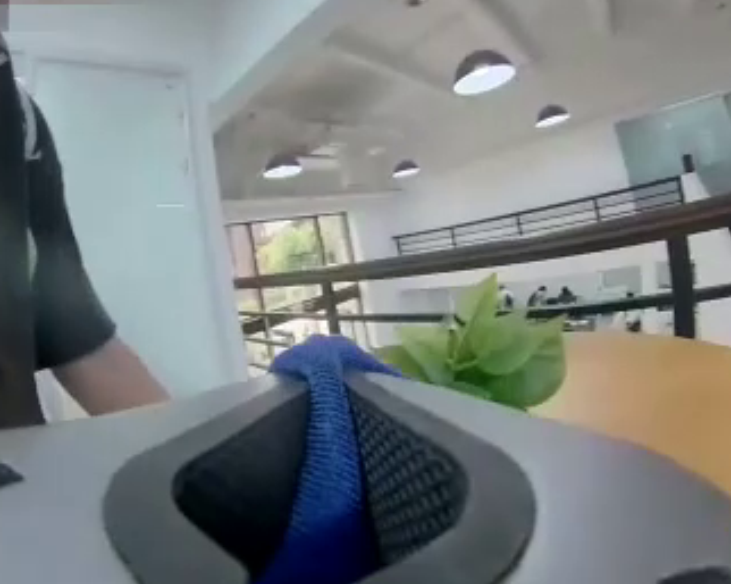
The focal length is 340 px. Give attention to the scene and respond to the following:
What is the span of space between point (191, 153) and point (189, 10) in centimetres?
104.5

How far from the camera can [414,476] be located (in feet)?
0.277

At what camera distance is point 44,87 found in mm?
1108

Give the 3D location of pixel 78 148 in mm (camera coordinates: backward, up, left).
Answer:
(-1304, 658, 1485)

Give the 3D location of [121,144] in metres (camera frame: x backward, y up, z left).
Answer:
(-1.464, 0.740, 1.331)

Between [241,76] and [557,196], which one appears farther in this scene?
[557,196]

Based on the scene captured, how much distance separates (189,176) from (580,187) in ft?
18.122

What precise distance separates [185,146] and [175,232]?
0.525 m

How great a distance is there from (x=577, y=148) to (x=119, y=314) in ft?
19.897

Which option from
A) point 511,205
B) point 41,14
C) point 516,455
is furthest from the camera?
point 511,205

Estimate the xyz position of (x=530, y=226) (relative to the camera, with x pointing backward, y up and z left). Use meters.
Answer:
(-5.549, 1.018, -2.824)

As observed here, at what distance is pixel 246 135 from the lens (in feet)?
14.823

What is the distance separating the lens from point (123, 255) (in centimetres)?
154.1

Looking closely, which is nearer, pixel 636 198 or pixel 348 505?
pixel 348 505

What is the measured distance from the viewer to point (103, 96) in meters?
1.346

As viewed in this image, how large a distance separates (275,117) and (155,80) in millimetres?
3257

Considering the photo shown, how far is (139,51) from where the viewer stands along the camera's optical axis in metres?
1.417

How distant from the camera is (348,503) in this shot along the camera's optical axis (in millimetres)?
101

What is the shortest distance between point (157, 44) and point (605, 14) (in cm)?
516.8

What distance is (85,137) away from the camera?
1320mm

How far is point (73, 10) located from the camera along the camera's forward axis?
1.090 m

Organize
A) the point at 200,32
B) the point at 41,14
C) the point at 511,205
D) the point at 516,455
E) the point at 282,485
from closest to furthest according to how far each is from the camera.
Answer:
the point at 516,455
the point at 282,485
the point at 41,14
the point at 200,32
the point at 511,205

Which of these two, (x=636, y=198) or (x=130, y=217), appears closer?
(x=130, y=217)
